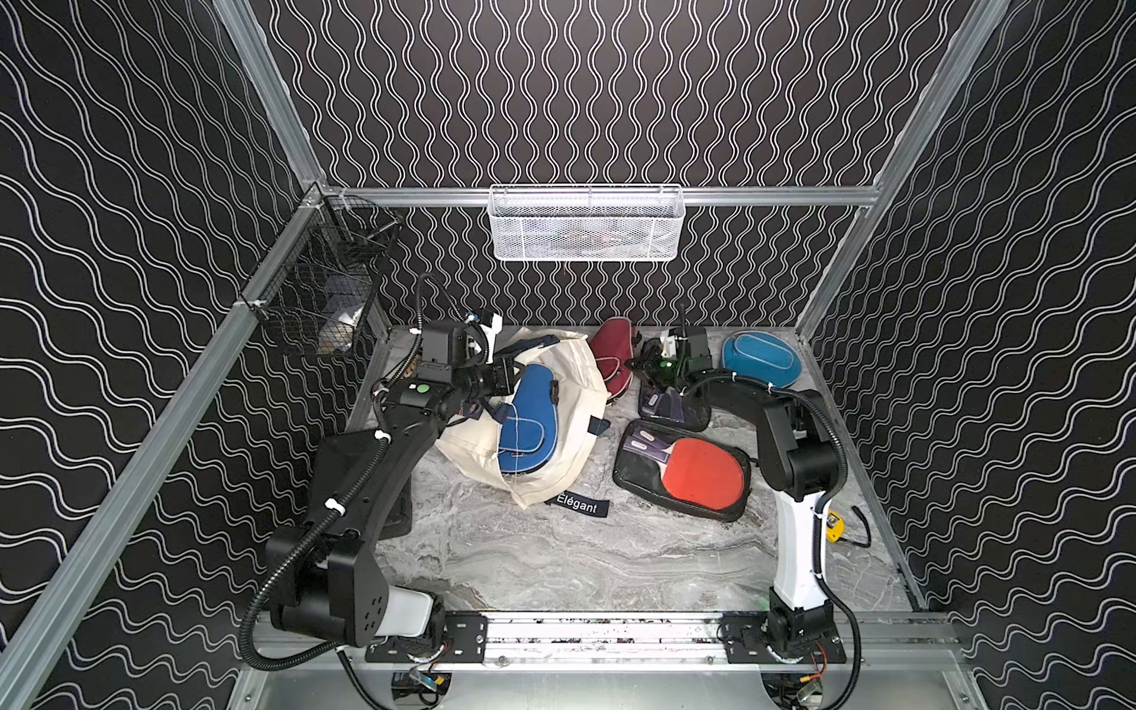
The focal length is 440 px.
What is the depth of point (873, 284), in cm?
99.7
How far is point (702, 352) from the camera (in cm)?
85.2
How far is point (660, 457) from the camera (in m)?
0.94
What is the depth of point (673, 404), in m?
1.05
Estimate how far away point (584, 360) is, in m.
0.91
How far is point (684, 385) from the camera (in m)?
0.83
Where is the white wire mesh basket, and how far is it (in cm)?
(584, 222), 129.8 cm
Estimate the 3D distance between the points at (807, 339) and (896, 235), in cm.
39.8
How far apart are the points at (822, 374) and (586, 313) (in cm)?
66.1
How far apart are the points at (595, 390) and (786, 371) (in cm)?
50.1
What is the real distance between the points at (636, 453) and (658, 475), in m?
0.07
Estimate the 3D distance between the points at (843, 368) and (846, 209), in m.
0.37
